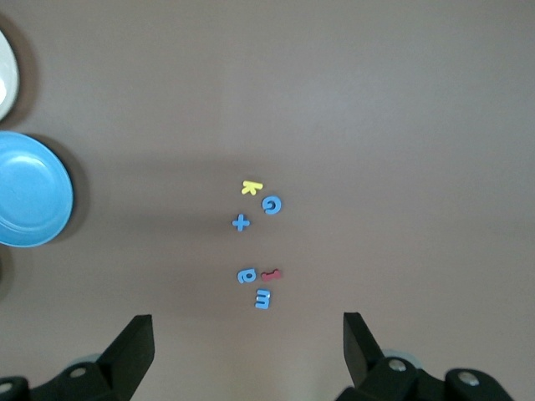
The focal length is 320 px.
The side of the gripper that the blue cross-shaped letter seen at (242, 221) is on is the left.
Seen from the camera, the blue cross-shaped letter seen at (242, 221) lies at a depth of 56.6 centimeters.
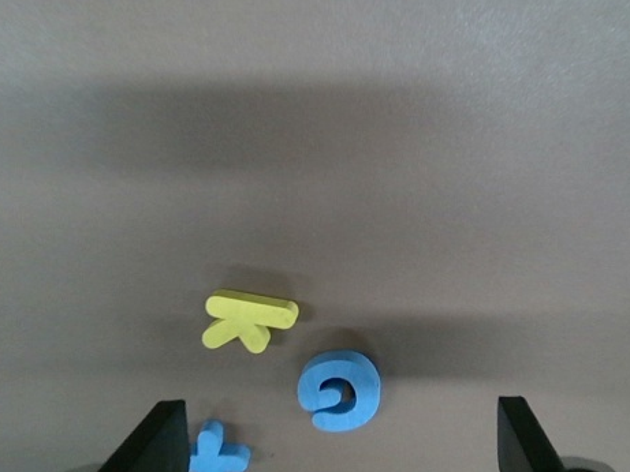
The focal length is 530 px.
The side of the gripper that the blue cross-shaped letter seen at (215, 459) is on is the left.
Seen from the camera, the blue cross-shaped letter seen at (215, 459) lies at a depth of 21.2 centimeters.
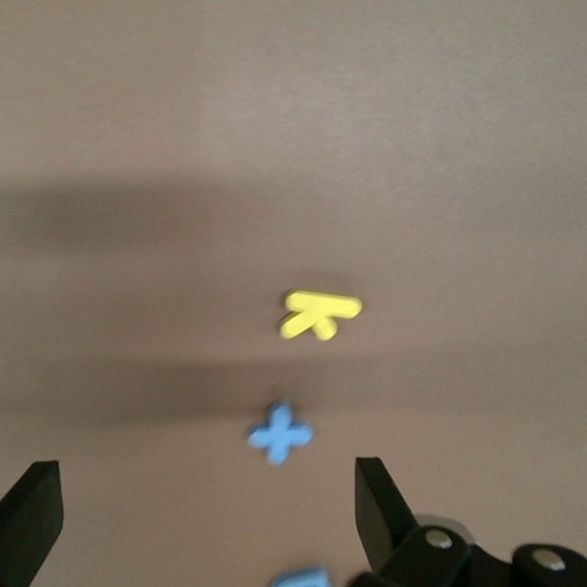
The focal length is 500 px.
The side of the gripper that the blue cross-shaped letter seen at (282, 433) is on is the right.
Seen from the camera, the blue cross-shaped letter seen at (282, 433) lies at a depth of 24.8 centimeters.
